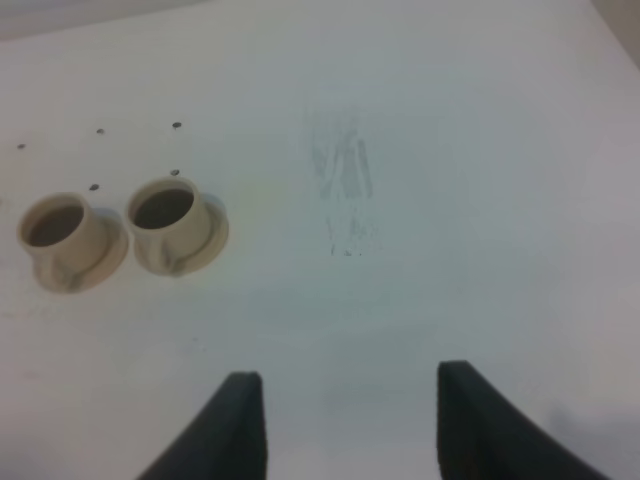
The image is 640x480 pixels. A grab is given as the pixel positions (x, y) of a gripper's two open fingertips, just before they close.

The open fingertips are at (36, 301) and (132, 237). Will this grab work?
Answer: No

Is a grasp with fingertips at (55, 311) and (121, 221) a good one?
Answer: No

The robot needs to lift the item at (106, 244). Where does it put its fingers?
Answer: [[21, 277], [118, 219]]

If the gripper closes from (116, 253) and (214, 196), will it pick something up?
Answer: Yes

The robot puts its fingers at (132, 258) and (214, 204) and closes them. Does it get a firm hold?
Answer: Yes

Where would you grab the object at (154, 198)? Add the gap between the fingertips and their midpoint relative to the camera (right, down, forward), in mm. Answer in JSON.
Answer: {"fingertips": [[128, 251], [214, 205]], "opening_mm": 72, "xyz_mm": [-114, -10, 466]}

